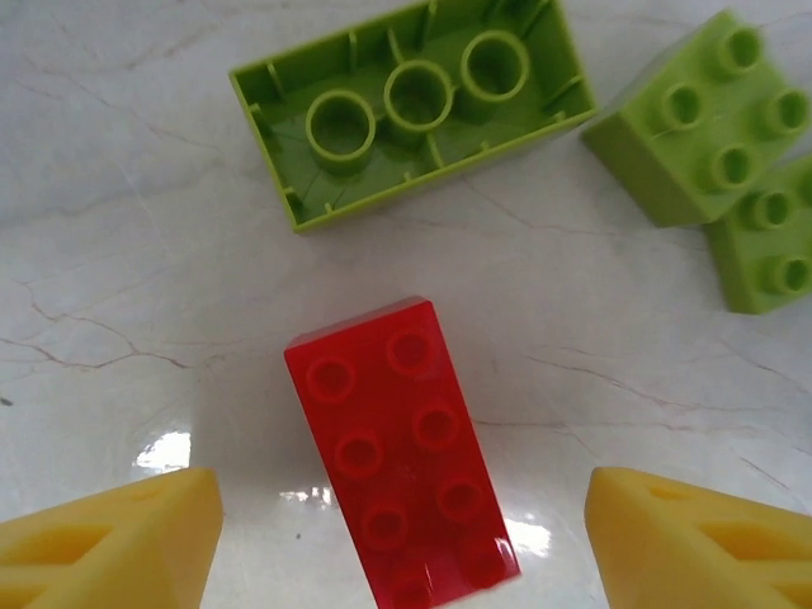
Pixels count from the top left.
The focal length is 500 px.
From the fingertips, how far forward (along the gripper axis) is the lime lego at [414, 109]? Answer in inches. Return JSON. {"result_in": 1.9}
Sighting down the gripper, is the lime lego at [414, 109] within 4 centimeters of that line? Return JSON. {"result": false}
